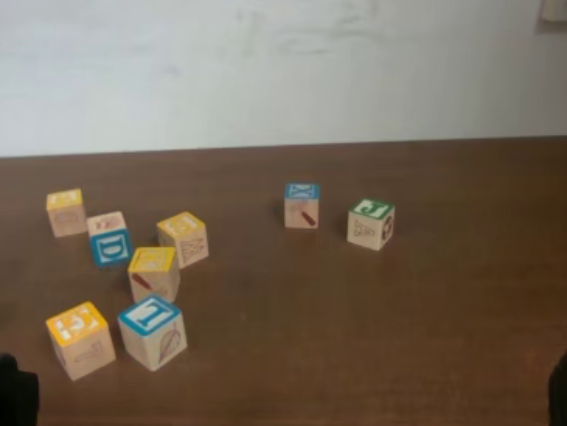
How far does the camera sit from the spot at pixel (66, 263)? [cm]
about 43.1 cm

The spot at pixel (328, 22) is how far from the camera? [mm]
about 581 mm

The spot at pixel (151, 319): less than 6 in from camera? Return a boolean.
false

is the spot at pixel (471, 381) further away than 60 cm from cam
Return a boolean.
false

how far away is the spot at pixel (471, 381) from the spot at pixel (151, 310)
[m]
about 0.209 m

